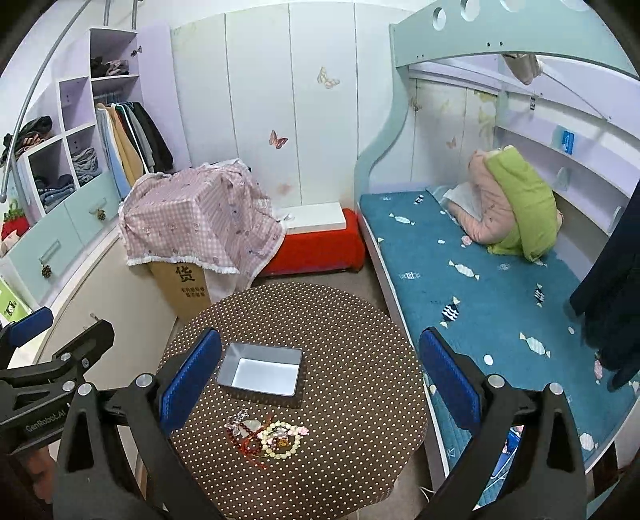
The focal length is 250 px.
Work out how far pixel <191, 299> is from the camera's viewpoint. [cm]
119.3cm

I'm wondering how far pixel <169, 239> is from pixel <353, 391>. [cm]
98.2cm

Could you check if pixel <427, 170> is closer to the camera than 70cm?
Nope

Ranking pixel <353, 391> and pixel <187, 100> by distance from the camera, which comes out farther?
Pixel <187, 100>

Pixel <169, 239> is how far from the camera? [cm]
95.7cm

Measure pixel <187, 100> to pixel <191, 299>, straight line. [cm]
120.1cm

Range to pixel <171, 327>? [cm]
122.4cm

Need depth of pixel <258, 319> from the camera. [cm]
53.6cm

